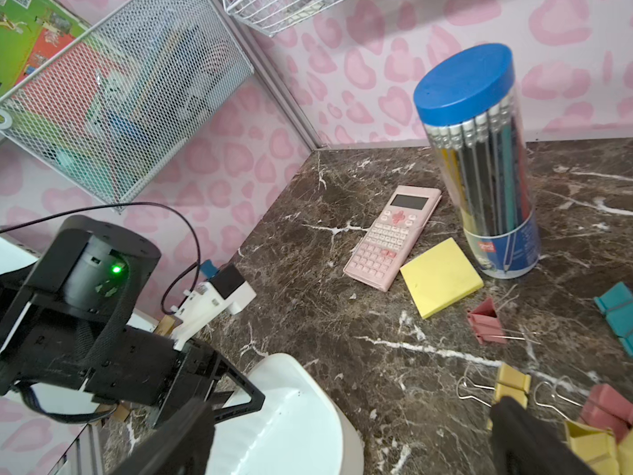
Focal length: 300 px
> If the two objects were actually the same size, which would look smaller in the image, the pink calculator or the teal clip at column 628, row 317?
The pink calculator.
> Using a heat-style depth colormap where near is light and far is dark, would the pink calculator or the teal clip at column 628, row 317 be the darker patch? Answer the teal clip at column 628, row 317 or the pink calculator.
The pink calculator.
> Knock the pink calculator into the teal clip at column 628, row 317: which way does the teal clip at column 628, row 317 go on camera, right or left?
Right.
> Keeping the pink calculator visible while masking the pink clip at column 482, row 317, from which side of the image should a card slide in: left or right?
Right.
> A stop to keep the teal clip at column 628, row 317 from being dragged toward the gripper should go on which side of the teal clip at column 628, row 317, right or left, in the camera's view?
Left.
